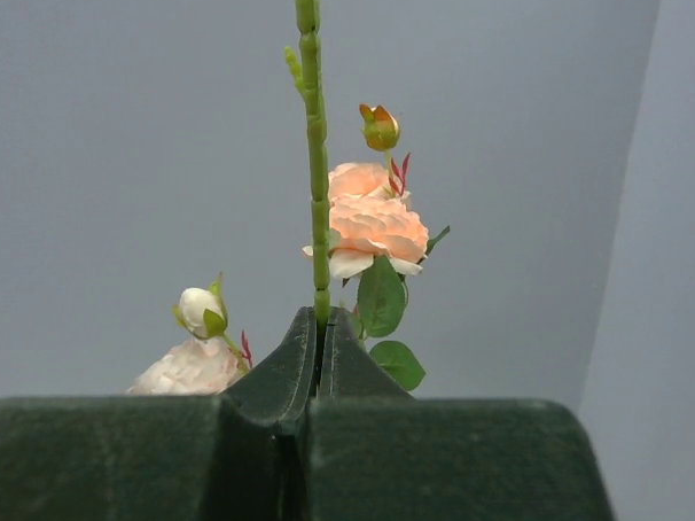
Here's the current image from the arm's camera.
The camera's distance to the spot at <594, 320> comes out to 24.7 inches.
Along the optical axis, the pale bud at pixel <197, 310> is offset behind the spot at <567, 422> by 8.7 inches.
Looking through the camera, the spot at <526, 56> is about 19.7 inches away.
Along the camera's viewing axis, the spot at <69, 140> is 18.3 inches out.
